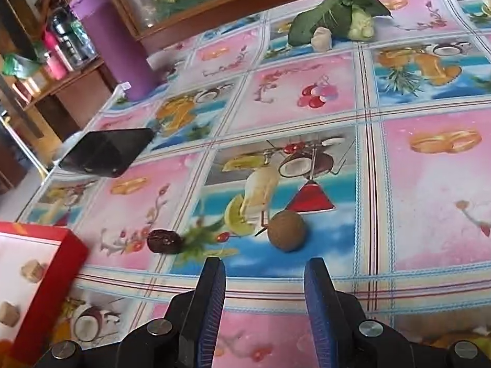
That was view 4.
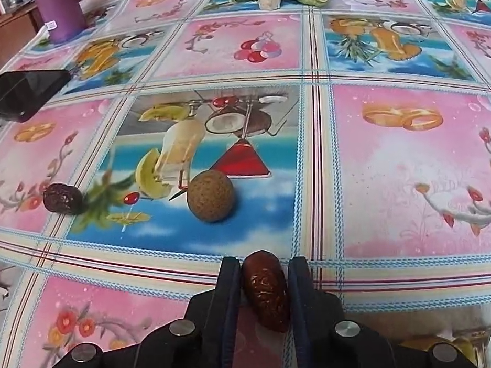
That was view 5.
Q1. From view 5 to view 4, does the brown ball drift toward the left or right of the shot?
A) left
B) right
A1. B

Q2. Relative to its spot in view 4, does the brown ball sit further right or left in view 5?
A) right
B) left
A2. B

